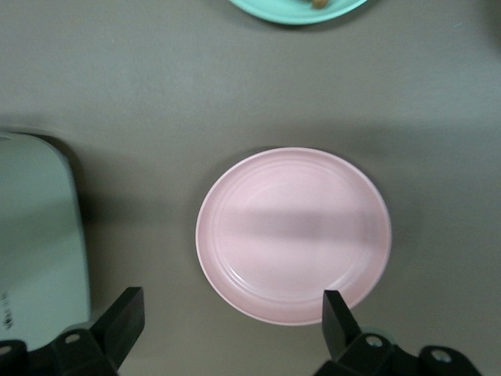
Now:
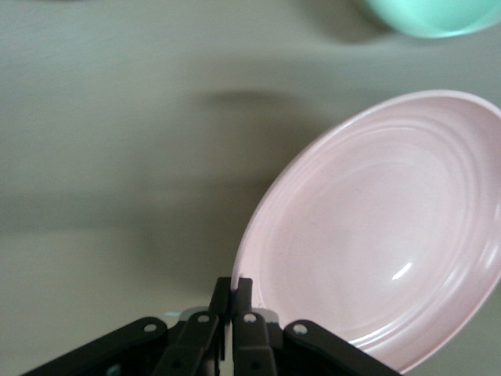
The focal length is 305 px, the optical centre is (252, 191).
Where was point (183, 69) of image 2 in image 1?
[376, 84]
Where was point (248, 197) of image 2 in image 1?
[410, 195]
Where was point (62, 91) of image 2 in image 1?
[285, 97]
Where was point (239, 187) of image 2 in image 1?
[404, 185]
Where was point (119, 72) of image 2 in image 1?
[328, 85]
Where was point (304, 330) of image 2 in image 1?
on the gripper
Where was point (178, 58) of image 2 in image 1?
[374, 76]
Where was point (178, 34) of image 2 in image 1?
[378, 58]
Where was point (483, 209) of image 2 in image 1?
out of view
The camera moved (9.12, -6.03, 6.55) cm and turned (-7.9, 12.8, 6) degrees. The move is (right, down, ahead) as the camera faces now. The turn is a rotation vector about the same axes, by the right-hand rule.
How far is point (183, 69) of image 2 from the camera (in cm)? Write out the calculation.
In image 1: (376, 84)
Lens distortion: small
Without the rotation = (376, 84) rotated by (7.9, -12.8, -6) degrees = (293, 33)
Disparity in x = 293 − 183 = 110 px
Pixels from centre = 293 − 252 = 41 px
Depth = (focal length × move right − pixels from centre × move ahead) ÷ disparity = (305 × 9.12 − 41 × 6.55) ÷ 110 = (2781.6 − 268.55) ÷ 110 = 2513.05 ÷ 110 = 22.8 cm
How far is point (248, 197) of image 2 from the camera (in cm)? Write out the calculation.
In image 1: (410, 195)
Lens distortion: small
Without the rotation = (410, 195) rotated by (7.9, -12.8, -6) degrees = (330, 142)
Disparity in x = 330 − 248 = 82 px
Pixels from centre = 330 − 252 = 78 px
Depth = (focal length × move right − pixels from centre × move ahead) ÷ disparity = (305 × 9.12 − 78 × 6.55) ÷ 82 = (2781.6 − 510.9) ÷ 82 = 2270.7 ÷ 82 = 27.7 cm
